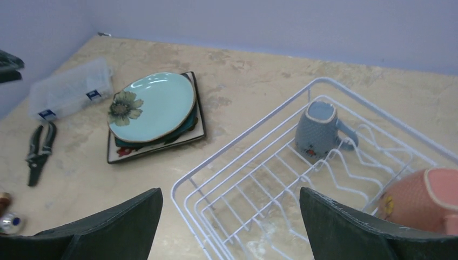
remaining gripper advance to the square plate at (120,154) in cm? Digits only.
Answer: 24.6
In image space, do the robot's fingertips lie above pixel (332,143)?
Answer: no
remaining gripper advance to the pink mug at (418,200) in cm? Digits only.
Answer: 5.4
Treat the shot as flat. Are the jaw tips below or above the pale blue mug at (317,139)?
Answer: below
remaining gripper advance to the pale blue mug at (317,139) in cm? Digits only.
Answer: 17.7
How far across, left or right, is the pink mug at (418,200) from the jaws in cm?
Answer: right 21.0
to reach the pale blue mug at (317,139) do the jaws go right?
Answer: yes
